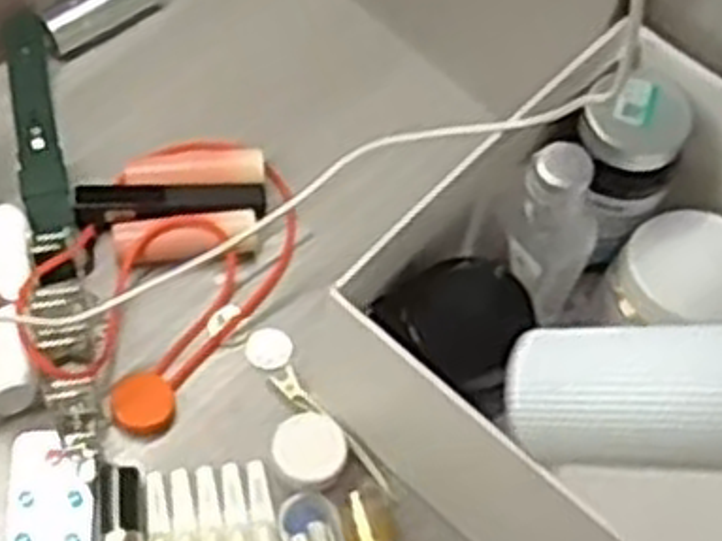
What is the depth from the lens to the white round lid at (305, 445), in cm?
58.9
